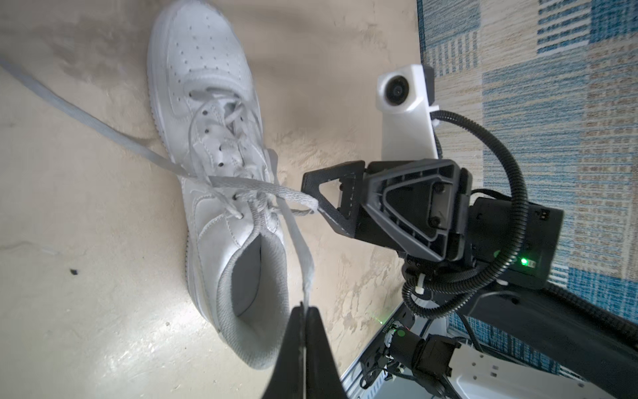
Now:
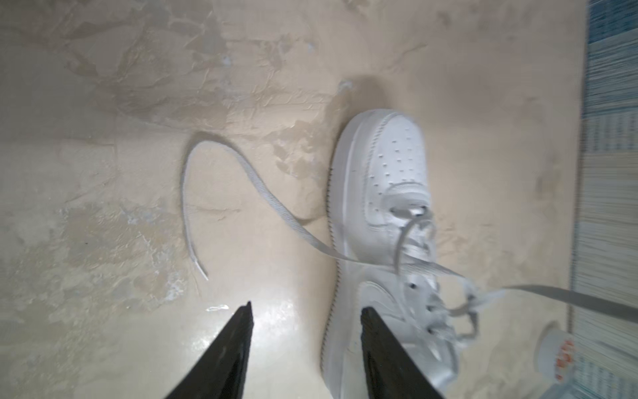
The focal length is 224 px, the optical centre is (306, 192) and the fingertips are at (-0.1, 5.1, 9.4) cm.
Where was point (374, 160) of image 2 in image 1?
[171, 48]
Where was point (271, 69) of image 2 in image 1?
out of view
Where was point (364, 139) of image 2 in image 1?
[161, 30]
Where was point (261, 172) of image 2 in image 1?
[40, 76]
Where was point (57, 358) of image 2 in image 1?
out of view
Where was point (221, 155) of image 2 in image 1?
out of view
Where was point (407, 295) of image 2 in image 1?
[217, 172]
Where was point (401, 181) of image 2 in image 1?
[201, 67]
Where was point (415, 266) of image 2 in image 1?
[223, 147]
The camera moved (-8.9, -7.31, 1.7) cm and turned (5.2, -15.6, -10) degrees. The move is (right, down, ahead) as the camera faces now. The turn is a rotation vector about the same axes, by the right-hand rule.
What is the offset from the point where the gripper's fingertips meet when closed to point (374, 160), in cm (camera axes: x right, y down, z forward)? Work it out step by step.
Match in image 1: (171, 48)
Lens distortion: small
With the camera's turn undone = (171, 48) rotated by (-5.2, 15.6, 10) degrees = (269, 74)
Parallax in x = 269 - 374 = -105 px
Pixels from centre = 269 - 306 = -37 px
Depth = (focal length · move right - pixels from centre · move ahead) / parallax = (224 · (-8.9) - (-37) · 1.7) / (-105) = (-1993.6 - (-62.9)) / (-105) = -1930.7 / (-105) = 18.4 cm
Right of the camera = (x - centre x) · depth / focal length = (374 - 306) · 18.4 / 224 = 5.6 cm
Down from the camera = (y - centre y) · depth / focal length = (160 - 192) · 18.4 / 224 = -2.6 cm
Offset = (right, down, depth) - fingertips = (5.6, -2.6, 18.4) - (-0.1, 5.1, 9.4) = (5.7, -7.7, 9.0) cm
Would the fingertips close on that exact spot? no
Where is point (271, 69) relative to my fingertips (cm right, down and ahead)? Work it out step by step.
Match in image 1: out of view, so can't triangulate
Depth ≈ 19.3 cm
Right of the camera ≈ -2.9 cm
Down from the camera ≈ -9.9 cm
Offset = (right, down, depth) - fingertips = (-2.9, -9.9, 19.3) - (-0.1, 5.1, 9.4) = (-2.8, -15.0, 9.9) cm
Would the fingertips close on that exact spot? no
